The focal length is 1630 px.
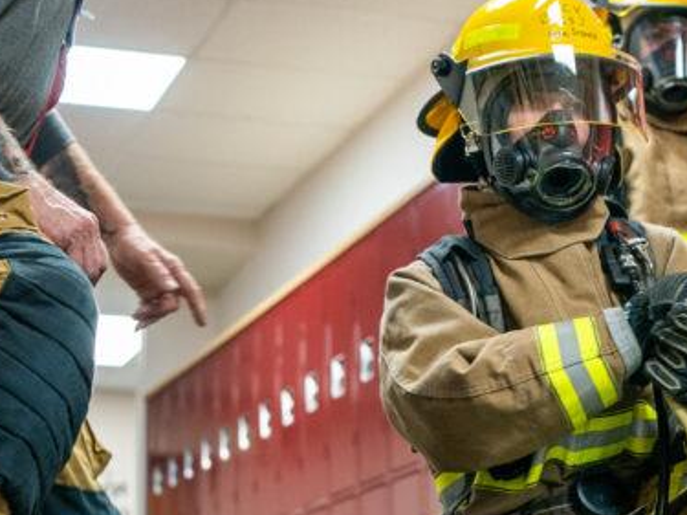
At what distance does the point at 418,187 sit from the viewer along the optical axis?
5.63m

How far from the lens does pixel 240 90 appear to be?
726 cm

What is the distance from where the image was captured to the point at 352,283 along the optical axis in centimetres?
621

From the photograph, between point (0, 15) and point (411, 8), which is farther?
point (411, 8)

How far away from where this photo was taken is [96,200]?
217cm

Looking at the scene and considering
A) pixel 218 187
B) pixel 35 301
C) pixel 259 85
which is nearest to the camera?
pixel 35 301

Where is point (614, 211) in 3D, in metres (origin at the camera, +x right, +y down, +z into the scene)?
(0.40, -0.07, 2.45)

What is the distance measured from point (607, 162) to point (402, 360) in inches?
18.1

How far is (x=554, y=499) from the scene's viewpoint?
84.9 inches

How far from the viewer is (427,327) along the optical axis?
215cm

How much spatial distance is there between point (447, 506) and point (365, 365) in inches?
145

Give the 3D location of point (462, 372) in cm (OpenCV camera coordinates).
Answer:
(15, 14, 203)

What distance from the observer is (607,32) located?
2452mm

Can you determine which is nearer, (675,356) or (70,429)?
(70,429)

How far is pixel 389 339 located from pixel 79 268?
0.68 m

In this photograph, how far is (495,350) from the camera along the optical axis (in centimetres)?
202

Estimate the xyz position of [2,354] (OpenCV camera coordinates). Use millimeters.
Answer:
(-303, 86, 1442)

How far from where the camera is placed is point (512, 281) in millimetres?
2301

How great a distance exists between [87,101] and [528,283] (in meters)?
5.31

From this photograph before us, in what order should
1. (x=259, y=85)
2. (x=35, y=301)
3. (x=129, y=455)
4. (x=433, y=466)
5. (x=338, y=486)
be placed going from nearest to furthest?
(x=35, y=301) → (x=433, y=466) → (x=338, y=486) → (x=259, y=85) → (x=129, y=455)

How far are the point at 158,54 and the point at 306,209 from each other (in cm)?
179

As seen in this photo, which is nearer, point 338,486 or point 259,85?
point 338,486

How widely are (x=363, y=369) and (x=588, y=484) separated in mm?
3858
